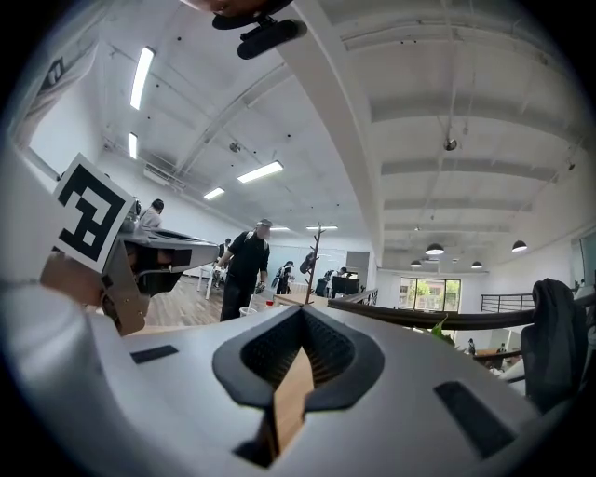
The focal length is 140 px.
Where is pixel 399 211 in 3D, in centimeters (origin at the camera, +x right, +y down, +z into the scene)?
(334.3, -85.6, 412.6)

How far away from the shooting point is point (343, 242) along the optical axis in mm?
5837

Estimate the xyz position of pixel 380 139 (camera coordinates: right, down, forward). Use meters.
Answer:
(1.559, -1.913, 2.203)

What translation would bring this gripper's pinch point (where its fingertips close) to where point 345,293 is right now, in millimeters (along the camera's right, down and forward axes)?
(1342, 1575, 3759)

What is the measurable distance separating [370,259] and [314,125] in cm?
480.9

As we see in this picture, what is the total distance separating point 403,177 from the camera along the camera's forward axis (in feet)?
9.45

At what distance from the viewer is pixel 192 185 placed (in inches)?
178.81

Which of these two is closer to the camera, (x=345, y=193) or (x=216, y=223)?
(x=345, y=193)

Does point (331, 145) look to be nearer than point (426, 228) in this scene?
Yes

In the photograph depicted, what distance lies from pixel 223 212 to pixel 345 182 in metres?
5.07

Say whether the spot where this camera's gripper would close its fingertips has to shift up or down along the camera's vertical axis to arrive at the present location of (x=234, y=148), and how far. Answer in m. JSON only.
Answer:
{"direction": "up", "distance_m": 1.560}

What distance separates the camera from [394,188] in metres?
3.36

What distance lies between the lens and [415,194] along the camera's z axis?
327.7 cm

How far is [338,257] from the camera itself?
5.65m

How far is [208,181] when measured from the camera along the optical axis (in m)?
4.56

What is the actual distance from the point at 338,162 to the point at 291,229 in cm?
430.1

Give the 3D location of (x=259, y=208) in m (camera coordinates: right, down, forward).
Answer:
(-1.886, -1.347, 6.280)

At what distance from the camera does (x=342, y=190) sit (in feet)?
13.32

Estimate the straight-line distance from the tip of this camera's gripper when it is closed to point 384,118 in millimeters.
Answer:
2787

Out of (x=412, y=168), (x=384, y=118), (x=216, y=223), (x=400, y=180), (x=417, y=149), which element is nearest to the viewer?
(x=384, y=118)

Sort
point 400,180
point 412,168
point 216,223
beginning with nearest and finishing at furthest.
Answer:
point 412,168 < point 400,180 < point 216,223

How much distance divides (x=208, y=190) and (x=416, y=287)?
9.95 metres

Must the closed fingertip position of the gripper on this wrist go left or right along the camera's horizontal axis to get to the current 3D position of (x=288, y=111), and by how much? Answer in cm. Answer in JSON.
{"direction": "left", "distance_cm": 20.9}

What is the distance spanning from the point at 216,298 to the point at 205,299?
0.36 meters

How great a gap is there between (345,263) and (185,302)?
5304mm

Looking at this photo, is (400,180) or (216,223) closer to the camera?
(400,180)

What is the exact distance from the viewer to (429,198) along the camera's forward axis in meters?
3.14
